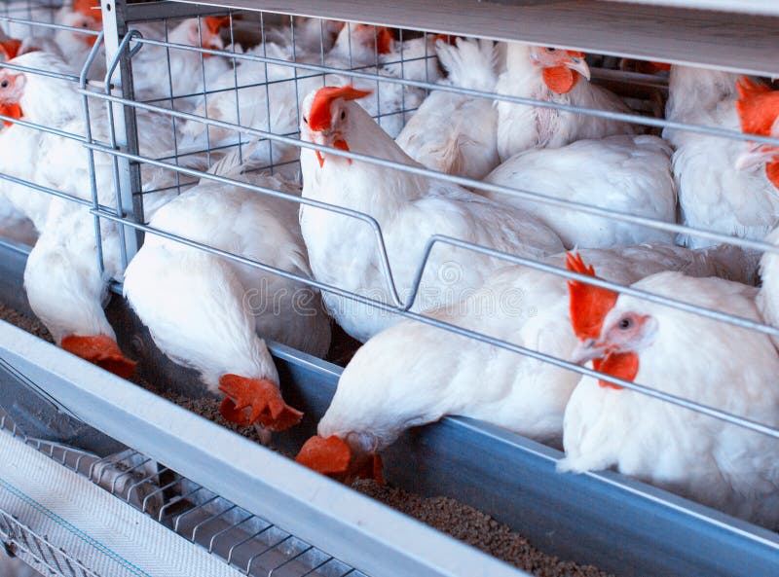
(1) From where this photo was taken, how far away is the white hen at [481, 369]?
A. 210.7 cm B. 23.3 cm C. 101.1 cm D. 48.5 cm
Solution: C
